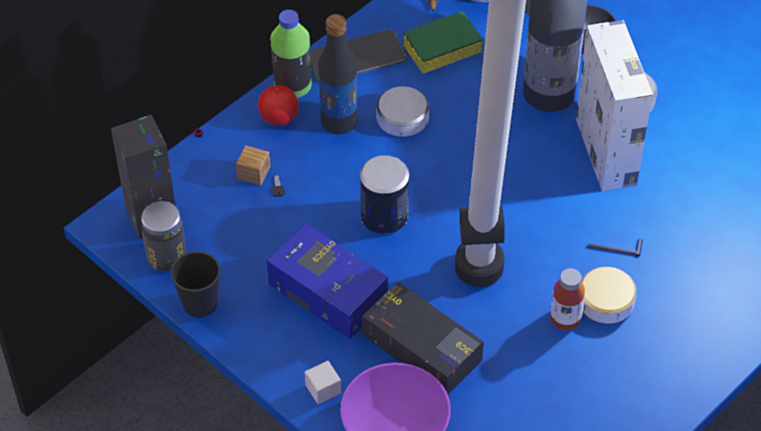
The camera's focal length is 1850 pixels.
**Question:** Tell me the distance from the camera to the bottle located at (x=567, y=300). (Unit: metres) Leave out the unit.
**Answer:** 2.7

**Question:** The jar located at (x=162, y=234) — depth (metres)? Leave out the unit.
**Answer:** 2.7

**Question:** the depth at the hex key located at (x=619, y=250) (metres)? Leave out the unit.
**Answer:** 2.8

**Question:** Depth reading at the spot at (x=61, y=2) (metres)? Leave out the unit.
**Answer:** 3.0

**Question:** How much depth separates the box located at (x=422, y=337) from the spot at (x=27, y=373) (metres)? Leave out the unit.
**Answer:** 0.9

